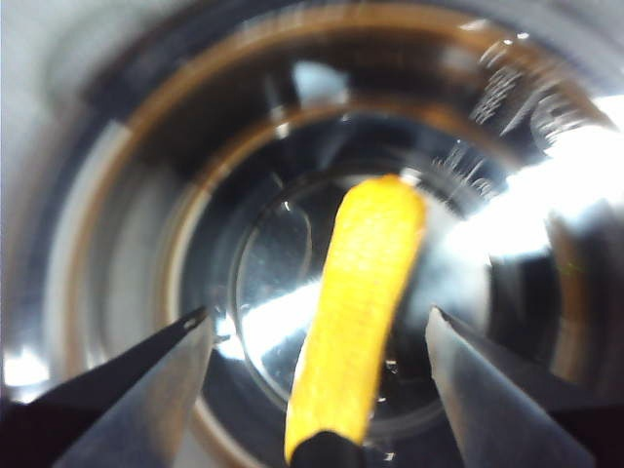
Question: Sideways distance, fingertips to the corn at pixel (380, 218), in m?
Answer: 0.024 meters right to line up with the corn at pixel (380, 218).

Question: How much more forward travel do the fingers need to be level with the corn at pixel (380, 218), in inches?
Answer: 1.9 inches from the fingertips.

